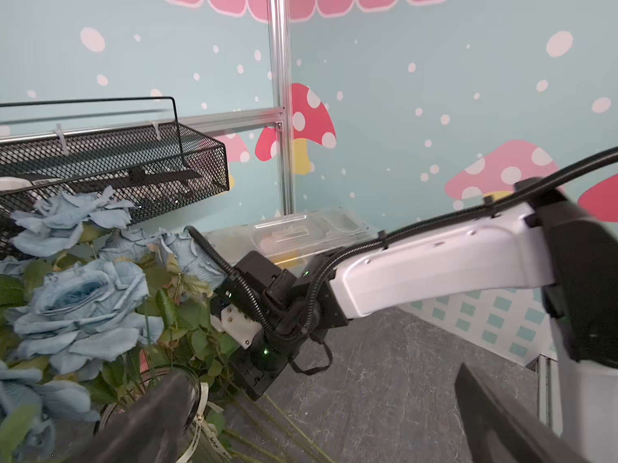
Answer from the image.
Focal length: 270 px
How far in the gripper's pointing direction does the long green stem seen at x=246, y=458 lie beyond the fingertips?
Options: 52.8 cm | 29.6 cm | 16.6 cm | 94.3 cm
16.6 cm

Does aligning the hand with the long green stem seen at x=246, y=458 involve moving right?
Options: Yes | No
No

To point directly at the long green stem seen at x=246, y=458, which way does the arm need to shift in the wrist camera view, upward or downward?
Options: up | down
down

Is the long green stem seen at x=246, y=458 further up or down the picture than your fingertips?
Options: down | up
down

